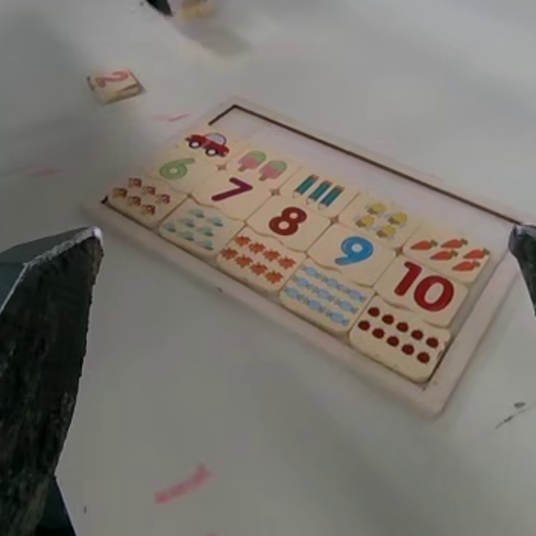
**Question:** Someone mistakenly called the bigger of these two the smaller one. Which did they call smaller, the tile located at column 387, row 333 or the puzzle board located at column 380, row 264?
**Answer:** the puzzle board

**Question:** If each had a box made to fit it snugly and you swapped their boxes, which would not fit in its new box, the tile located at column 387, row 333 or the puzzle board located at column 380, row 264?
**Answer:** the puzzle board

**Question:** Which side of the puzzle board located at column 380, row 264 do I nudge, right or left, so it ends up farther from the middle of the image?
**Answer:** left

